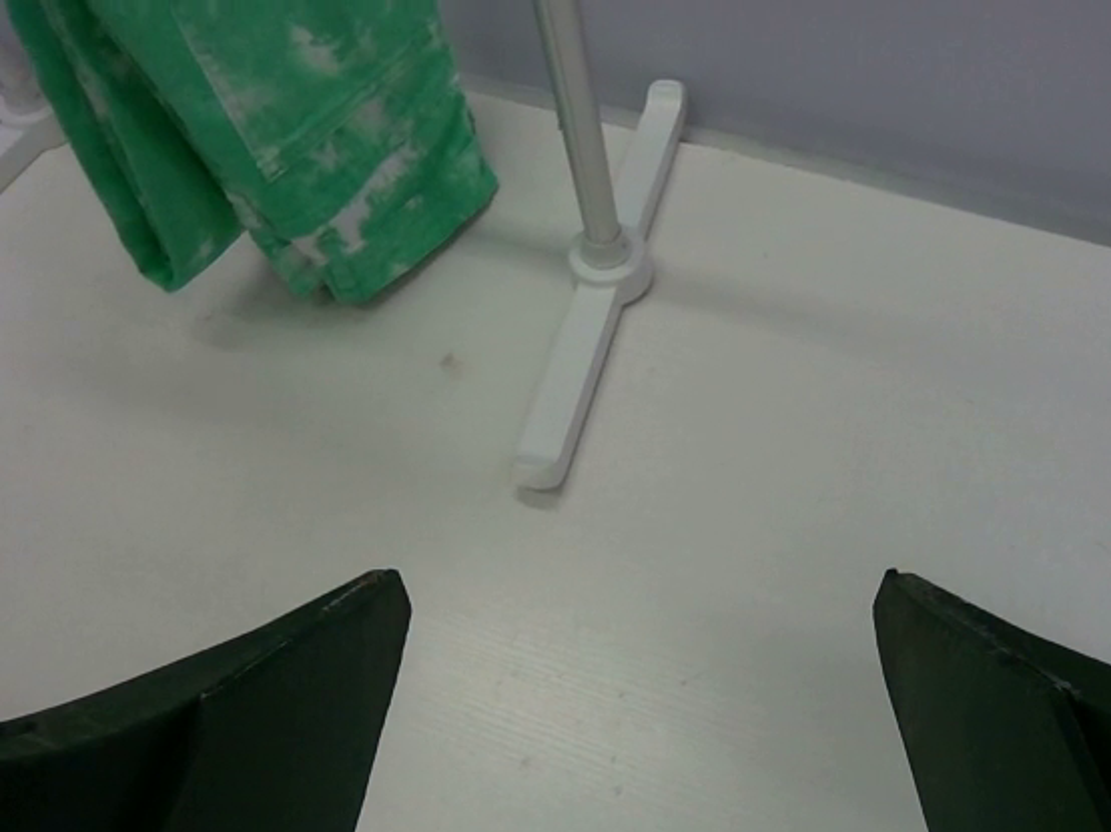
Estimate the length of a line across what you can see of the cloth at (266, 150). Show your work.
True span: about 25.3 cm
Opposite edges: (75, 150), (478, 150)
Apparent span = 478 - 75 = 403 px
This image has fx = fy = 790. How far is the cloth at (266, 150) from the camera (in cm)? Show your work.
Distance = focal length * true span / apparent span = 790 * 25.3 / 403 = 49.6 cm
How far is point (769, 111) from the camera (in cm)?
62.4
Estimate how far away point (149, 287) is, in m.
0.598
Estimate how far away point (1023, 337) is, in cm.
53.7
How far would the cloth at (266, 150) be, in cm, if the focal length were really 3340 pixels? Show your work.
Distance = focal length * true span / apparent span = 3340 * 25.3 / 403 = 209.7 cm
